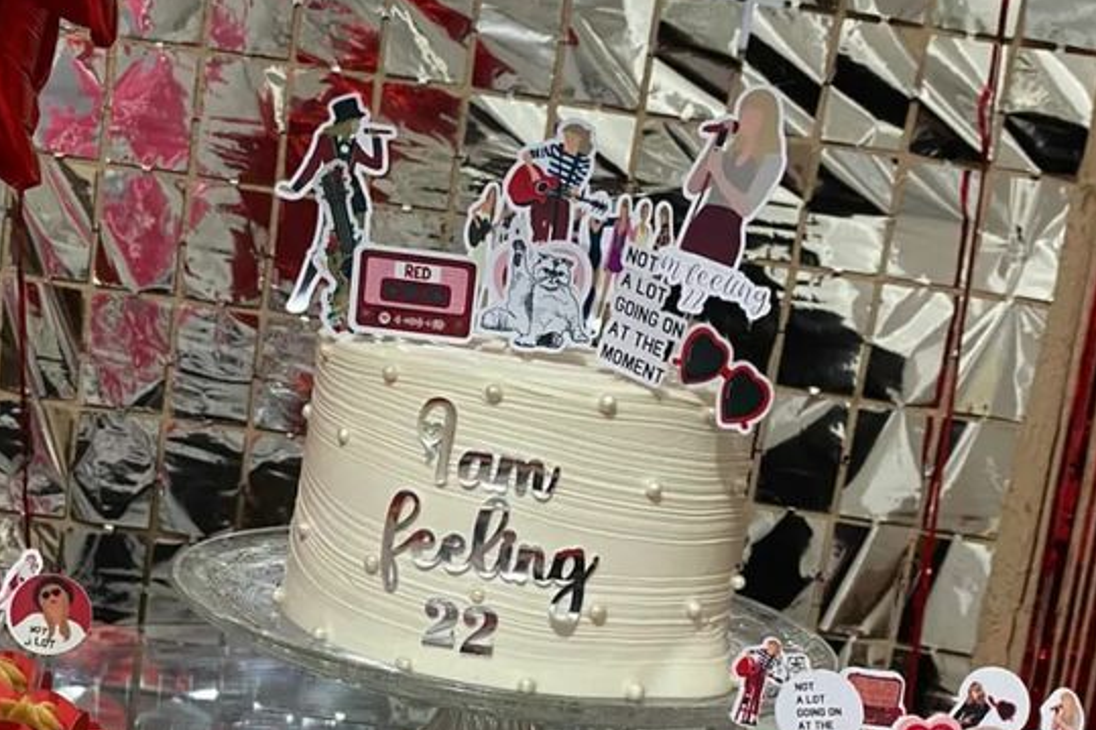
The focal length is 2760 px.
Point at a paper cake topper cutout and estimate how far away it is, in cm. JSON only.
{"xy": [336, 202], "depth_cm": 125.8}
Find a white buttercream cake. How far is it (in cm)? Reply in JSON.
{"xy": [515, 519], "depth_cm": 118.7}
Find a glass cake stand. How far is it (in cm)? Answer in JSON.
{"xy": [462, 716], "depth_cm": 137.5}
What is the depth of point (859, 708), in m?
1.13
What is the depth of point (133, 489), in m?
1.59
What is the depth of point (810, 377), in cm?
155.7
